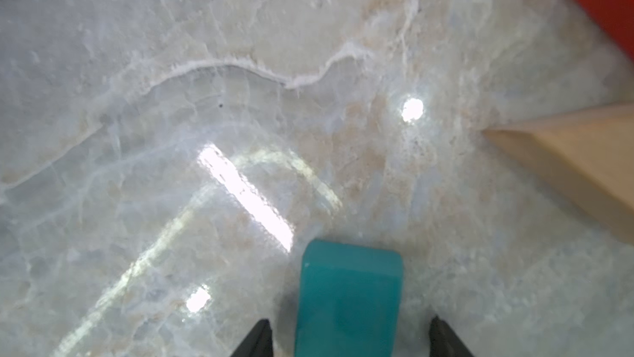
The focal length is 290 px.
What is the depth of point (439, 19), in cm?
8.5
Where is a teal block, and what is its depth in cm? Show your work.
Position in the image: (352, 278)
Endpoints: (296, 332), (393, 342)
Apparent size = sqrt((393 - 296)^2 + (342 - 332)^2) = 98 px
Physical size ≈ 2.9 cm
Depth = focal length * physical size / apparent size = 290 * 2.9 / 98 = 8.6 cm
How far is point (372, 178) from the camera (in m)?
0.093
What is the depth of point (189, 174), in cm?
9.7
